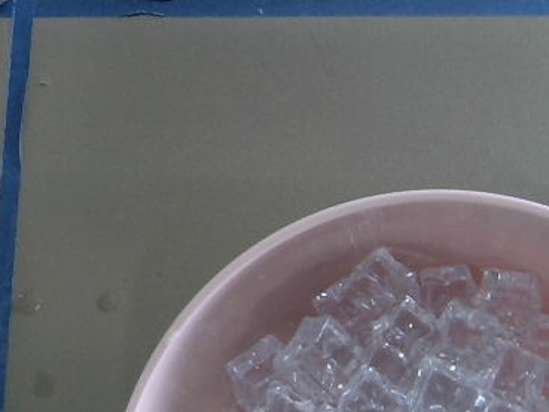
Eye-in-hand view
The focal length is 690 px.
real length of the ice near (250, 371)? around 1.1 in
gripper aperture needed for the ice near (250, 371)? around 0.6 in
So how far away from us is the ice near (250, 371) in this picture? around 10.5 in
